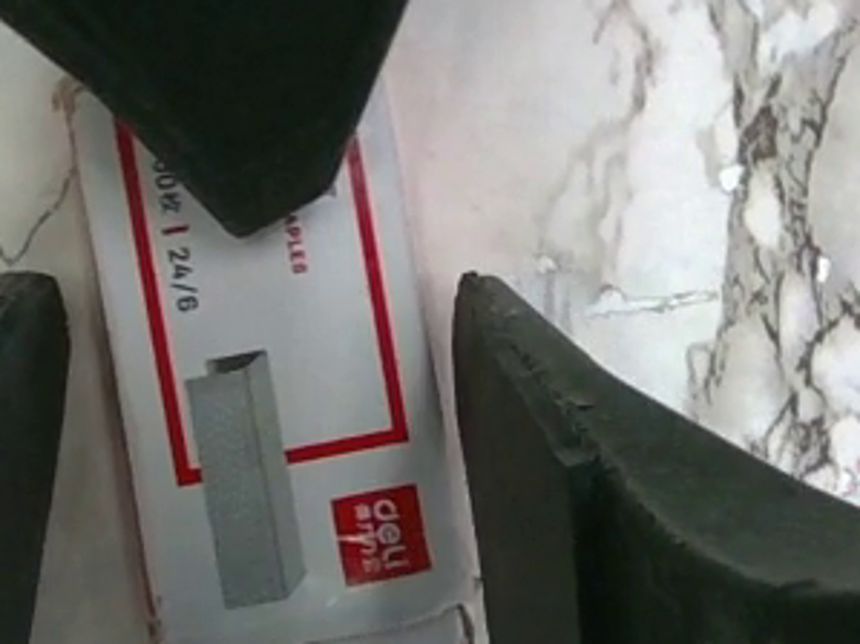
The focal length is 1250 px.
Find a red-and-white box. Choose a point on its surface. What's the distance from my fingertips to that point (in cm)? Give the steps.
Where the fingertips would meet: pixel (253, 301), depth ≈ 14.9 cm
Red-and-white box: pixel (286, 435), depth ≈ 15.1 cm
Ahead = object depth − fingertip depth = 15.1 − 14.9 = 0.2 cm
Right of the fingertips ≈ 0.4 cm
Down from the fingertips ≈ 1.6 cm
Total distance = √(ahead² + right² + down²) = √(0.2² + 0.4² + 1.6²) = 1.7 cm
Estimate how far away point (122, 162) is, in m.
0.149
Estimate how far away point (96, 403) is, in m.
0.155
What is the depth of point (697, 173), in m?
0.164
